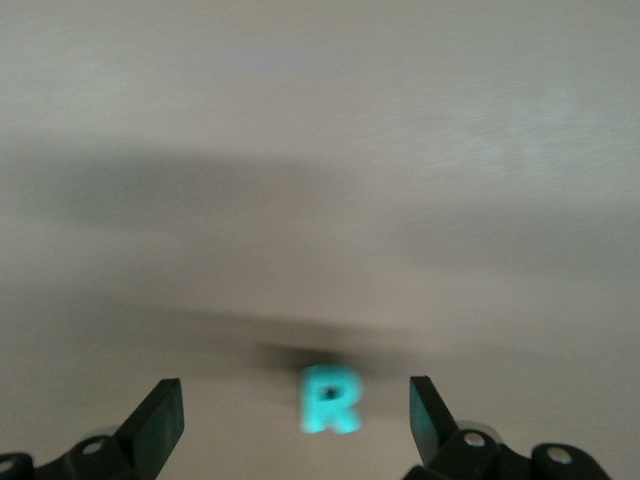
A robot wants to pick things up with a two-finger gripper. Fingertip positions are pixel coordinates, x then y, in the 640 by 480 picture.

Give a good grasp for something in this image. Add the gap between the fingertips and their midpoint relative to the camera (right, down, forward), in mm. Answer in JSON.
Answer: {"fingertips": [[284, 395], [379, 394]], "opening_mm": 49, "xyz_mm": [5, 79, 198]}

